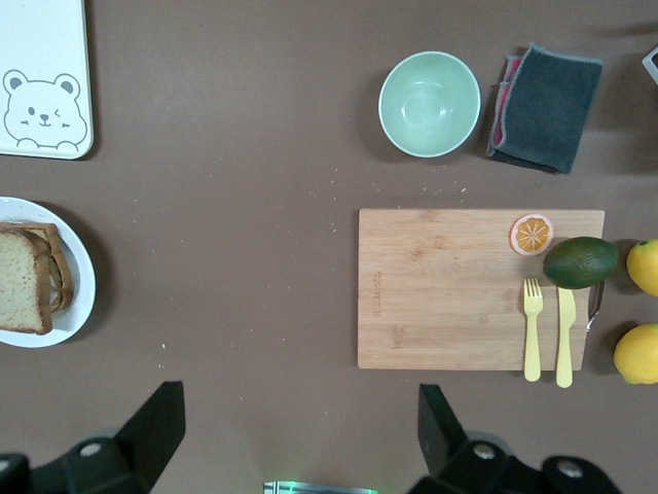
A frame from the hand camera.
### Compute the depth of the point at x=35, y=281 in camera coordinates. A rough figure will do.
roughly 53 centimetres

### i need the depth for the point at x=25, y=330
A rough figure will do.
roughly 55 centimetres

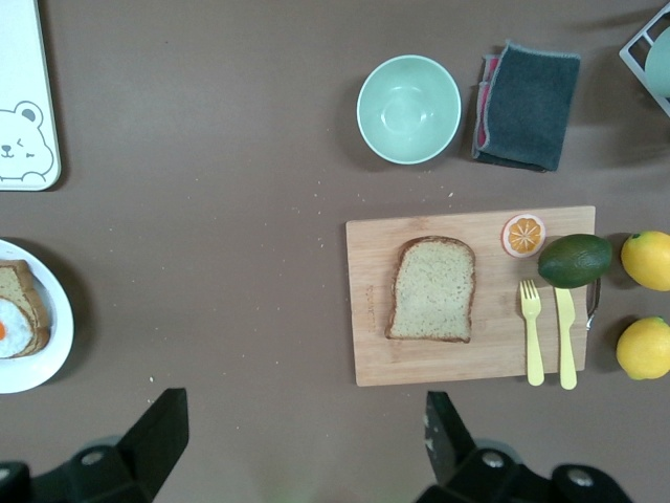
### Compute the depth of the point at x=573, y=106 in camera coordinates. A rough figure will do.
roughly 51 centimetres

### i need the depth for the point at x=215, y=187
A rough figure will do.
roughly 53 centimetres

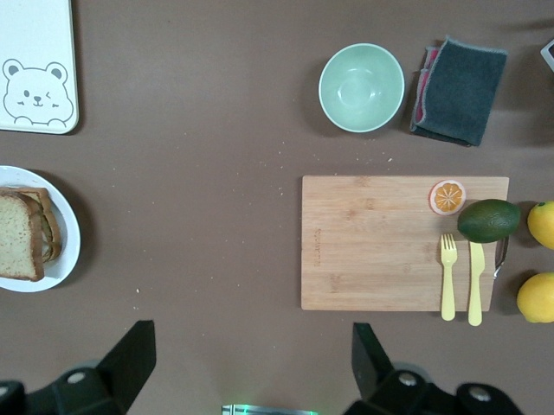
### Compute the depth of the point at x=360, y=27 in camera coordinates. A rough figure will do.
roughly 50 centimetres

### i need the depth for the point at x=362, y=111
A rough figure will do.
roughly 51 centimetres

